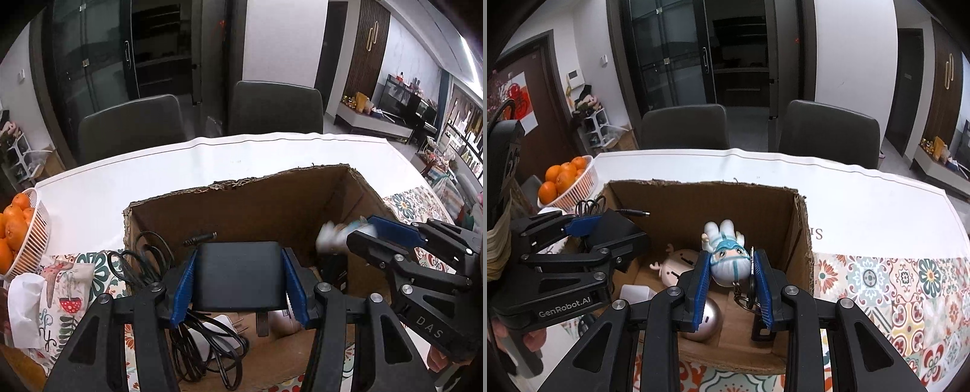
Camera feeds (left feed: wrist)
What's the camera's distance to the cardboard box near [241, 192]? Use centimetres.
16 cm
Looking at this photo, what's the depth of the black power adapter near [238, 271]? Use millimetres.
95 mm
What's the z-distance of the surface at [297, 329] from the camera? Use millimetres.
179 mm
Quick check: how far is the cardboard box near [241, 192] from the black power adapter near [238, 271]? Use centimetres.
8 cm
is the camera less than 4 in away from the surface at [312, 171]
no
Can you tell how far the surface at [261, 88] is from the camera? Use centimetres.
57 cm
